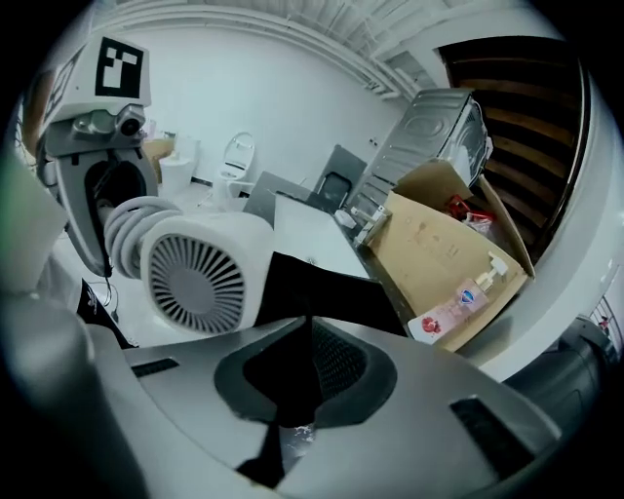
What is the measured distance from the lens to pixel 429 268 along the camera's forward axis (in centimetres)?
34.3

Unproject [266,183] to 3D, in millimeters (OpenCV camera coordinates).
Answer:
(-207, -286, 622)

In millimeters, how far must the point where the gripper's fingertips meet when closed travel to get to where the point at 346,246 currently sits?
449

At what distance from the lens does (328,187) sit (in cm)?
232.1

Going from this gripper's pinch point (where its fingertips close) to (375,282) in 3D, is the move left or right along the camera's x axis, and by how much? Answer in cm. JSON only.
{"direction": "right", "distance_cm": 17.9}

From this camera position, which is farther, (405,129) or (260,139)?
(260,139)

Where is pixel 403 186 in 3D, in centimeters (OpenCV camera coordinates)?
(37.2, -24.7, 52.3)

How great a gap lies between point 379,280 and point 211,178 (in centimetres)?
259.1

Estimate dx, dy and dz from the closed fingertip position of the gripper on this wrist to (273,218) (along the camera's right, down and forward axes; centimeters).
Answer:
(-10.2, -13.2, 29.7)

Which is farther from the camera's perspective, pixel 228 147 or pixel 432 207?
pixel 228 147

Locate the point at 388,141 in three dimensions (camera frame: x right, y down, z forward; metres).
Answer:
(0.571, -0.787, 0.892)

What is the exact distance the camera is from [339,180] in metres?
2.279

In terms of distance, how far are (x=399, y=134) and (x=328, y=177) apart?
59.07 inches

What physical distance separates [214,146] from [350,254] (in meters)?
2.443

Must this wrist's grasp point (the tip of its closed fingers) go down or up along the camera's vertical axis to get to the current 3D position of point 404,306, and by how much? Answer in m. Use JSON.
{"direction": "down", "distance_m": 0.121}

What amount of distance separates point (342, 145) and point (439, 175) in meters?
2.067

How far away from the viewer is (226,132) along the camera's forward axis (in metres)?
1.590

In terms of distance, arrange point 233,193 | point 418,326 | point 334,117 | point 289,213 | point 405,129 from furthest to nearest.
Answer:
point 334,117
point 233,193
point 405,129
point 289,213
point 418,326

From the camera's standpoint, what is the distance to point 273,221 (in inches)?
15.37

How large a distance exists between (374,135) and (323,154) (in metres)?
0.967

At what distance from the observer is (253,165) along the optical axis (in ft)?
6.416

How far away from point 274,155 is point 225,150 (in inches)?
28.66

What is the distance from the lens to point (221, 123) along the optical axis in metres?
1.498

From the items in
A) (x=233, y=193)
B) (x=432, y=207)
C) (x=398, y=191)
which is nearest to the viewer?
(x=398, y=191)

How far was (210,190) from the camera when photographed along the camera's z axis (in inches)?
73.59

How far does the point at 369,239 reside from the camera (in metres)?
0.577

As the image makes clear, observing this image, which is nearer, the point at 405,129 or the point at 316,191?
the point at 405,129
